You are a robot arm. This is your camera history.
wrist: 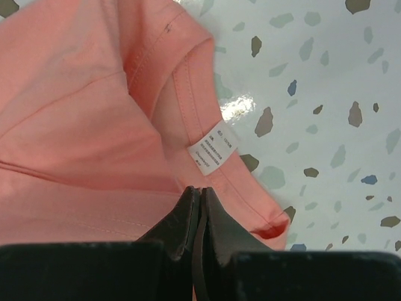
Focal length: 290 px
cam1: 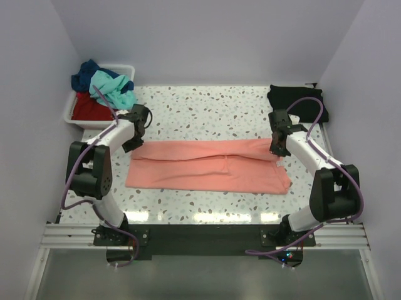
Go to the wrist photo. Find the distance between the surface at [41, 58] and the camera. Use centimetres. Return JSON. {"result_cm": 17.4}
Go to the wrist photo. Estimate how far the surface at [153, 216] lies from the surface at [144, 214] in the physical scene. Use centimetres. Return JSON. {"result_cm": 0.7}
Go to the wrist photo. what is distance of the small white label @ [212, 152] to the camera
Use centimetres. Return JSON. {"result_cm": 21.1}
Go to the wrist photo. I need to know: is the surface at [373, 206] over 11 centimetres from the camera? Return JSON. {"result": true}
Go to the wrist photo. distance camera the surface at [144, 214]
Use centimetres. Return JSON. {"result_cm": 21.1}
